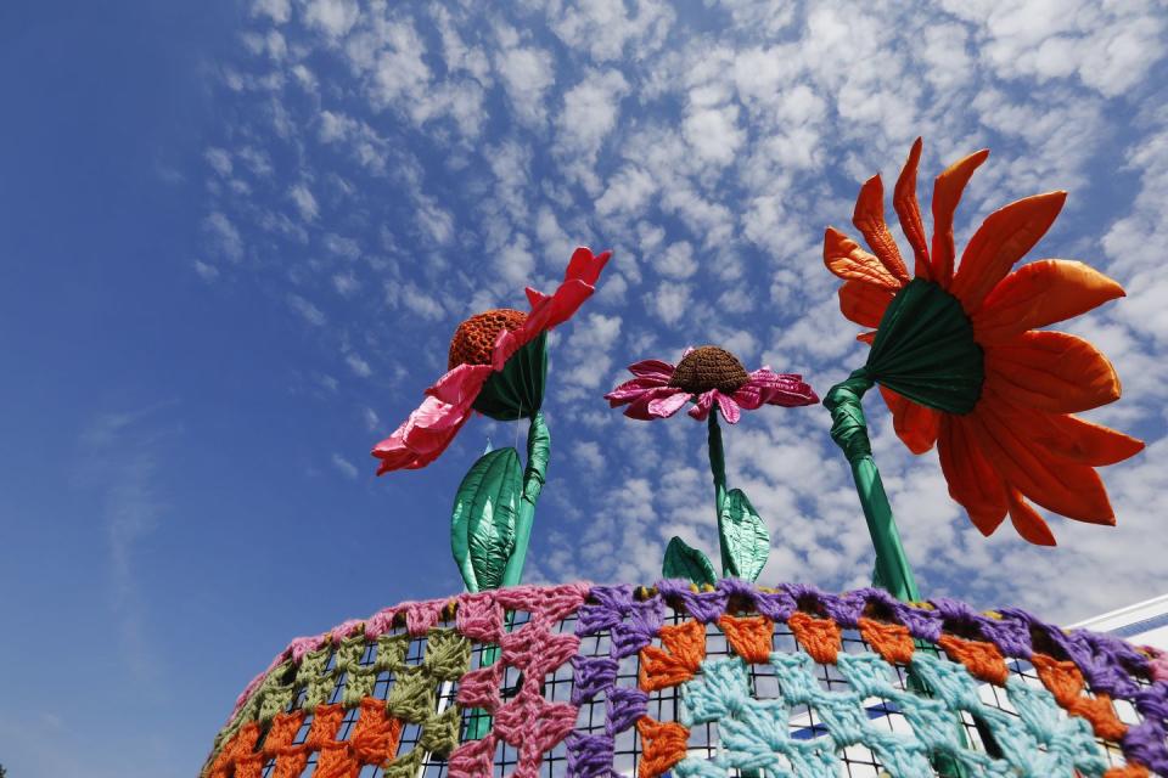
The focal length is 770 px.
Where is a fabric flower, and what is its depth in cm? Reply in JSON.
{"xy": [1010, 350], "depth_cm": 124.0}
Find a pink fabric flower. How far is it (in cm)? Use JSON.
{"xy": [472, 377], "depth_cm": 153.4}
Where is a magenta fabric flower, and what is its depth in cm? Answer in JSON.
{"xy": [707, 387], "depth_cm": 192.5}
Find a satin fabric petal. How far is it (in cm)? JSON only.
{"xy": [1067, 434], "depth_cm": 123.6}
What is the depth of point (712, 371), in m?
1.930
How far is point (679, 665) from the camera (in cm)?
83.2
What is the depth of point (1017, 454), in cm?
132.2
